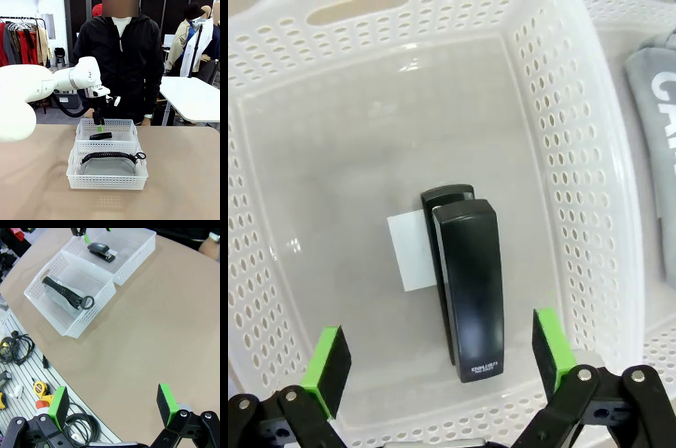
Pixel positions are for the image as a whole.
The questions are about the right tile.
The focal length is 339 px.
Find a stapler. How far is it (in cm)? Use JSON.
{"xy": [462, 281], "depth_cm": 16.3}
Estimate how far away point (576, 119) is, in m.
0.16
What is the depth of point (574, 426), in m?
0.07
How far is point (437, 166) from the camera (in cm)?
20.9
